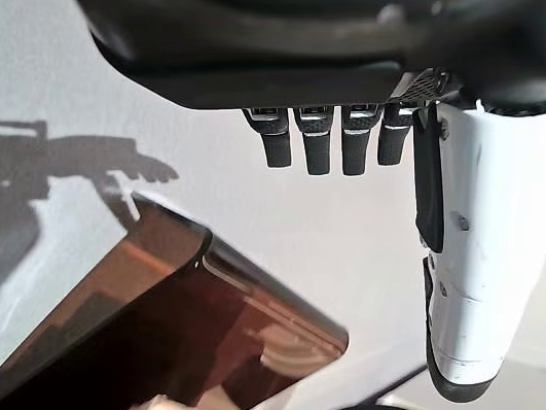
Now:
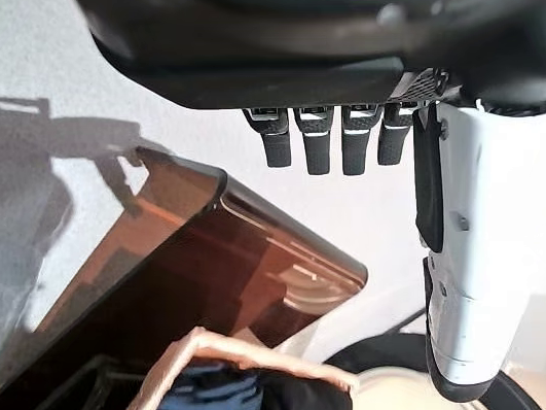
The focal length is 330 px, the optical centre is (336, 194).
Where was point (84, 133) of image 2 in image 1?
[81, 174]
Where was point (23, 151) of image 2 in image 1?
[16, 188]
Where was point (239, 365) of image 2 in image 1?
out of view
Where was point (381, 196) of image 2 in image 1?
[372, 250]
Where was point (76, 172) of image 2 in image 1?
[66, 211]
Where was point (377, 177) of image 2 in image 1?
[369, 231]
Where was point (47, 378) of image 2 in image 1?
out of view
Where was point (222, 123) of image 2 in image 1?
[219, 171]
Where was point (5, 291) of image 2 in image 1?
out of view
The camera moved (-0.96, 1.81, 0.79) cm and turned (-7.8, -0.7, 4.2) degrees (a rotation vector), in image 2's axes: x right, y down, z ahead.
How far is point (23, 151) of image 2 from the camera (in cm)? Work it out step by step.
Same point in image 1: (16, 188)
Lens distortion: small
Corrected for the turn = (16, 188) rotated by (7.8, 0.7, -4.2) degrees = (20, 166)
Shift in y = 166 - 151 = 15 px
Pixels from centre = 166 - 194 = -28 px
Depth = (focal length · move down - pixels from centre · move ahead) / shift = (330 · 1.81 - (-28) · 0.79) / 15 = (597.3 - (-22.12)) / 15 = 619.42 / 15 = 41.3 cm
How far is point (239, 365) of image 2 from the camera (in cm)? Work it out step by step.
Same point in image 1: out of view, so can't triangulate
Depth ≈ 27.4 cm
